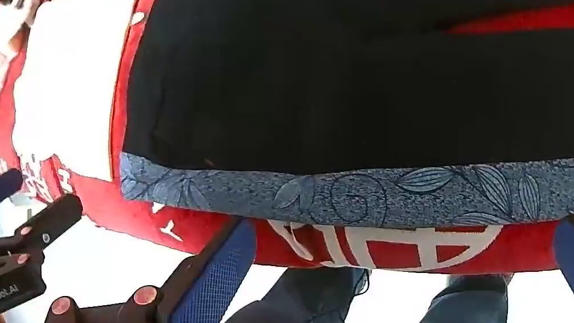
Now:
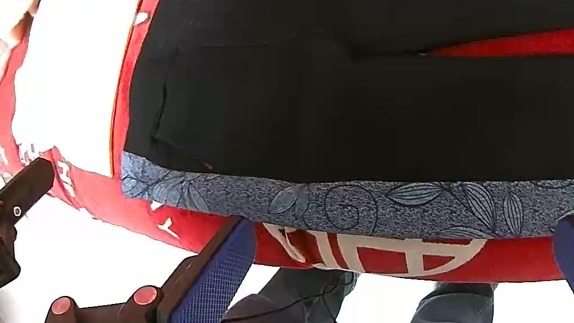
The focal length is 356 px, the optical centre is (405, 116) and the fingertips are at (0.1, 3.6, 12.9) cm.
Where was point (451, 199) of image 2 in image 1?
[463, 184]
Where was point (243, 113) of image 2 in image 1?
[244, 105]
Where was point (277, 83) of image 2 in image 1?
[279, 73]
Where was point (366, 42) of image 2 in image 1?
[369, 27]
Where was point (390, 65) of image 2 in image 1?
[395, 48]
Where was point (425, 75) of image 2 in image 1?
[431, 56]
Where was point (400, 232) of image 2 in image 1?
[411, 222]
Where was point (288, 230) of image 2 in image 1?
[294, 226]
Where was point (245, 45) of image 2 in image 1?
[244, 36]
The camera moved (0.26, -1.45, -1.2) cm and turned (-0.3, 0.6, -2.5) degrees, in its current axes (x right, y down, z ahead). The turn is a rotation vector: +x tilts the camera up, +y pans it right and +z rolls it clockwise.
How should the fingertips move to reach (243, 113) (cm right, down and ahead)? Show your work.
In image 1: (244, 105)
Lens distortion: too large to triangulate
Estimated depth ~ 29.4 cm
Right of the camera ~ -14.4 cm
Down from the camera ~ -0.2 cm
From the fingertips = (right, down, depth) - fingertips = (-14.4, -0.2, 29.4) - (0.1, 3.6, 12.9) = (-14.5, -3.8, 16.5) cm
Would closing now pinch that exact spot? no
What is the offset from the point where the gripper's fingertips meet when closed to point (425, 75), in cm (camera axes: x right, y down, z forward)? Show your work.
In image 1: (431, 56)
Lens distortion: small
Without the rotation = (431, 56) rotated by (0.3, -0.6, 2.5) degrees = (430, 55)
Parallax in y = 55 - 75 = -20 px
Pixels from centre = 55 - 116 = -61 px
Depth = (focal length * move down - pixels from centre * move ahead) / parallax = (356 * (-1.45) - (-61) * (-1.2)) / (-20) = (-516.2 - 73.2) / (-20) = -589.4 / (-20) = 29.5 cm
Right of the camera = (x - centre x) * depth / focal length = (425 - 405) * 29.5 / 356 = 1.7 cm
Down from the camera = (y - centre y) * depth / focal length = (75 - 116) * 29.5 / 356 = -3.4 cm
From the fingertips = (right, down, depth) - fingertips = (1.7, -3.4, 29.5) - (0.1, 3.6, 12.9) = (1.6, -7.0, 16.6) cm
Would closing now pinch that exact spot? no
